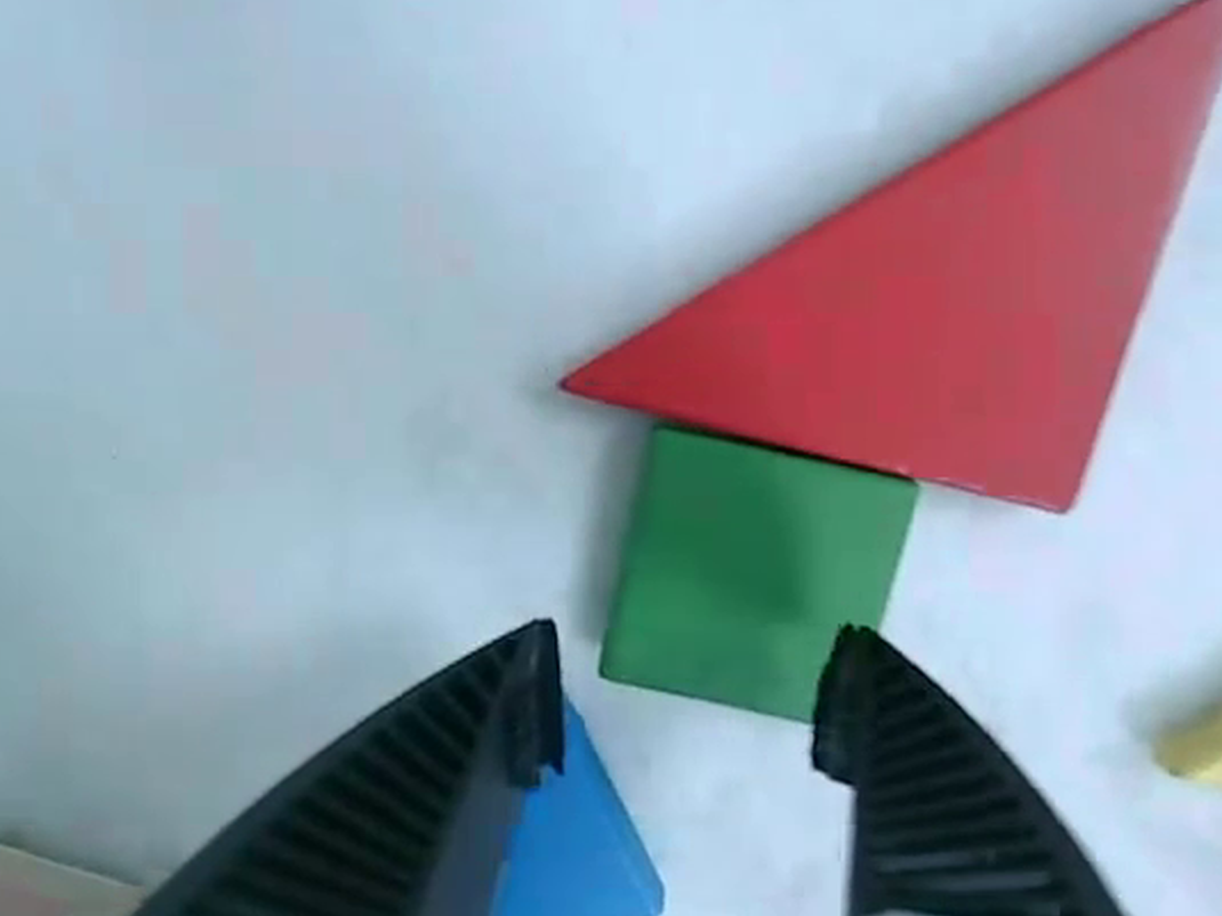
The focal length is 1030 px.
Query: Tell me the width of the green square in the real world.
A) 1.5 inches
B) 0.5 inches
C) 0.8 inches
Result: A)
